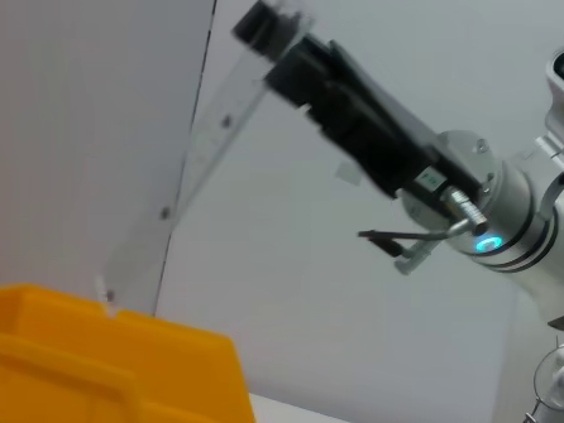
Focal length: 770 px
Q: How far away from the viewer does the point at (71,9) sit? No need to be exact.
A: The camera is 26 in from the point at (71,9).
Q: Tell me how far into the scene the point at (560,39) sits, measured from the camera. No need to be exact.
A: Estimated at 32 in.
Q: Is it the point at (294,176) or the point at (98,106) that's farther from the camera?
A: I'd go with the point at (294,176).
Q: Estimate depth: the point at (378,335). No need to be exact.
A: That's 34 in.
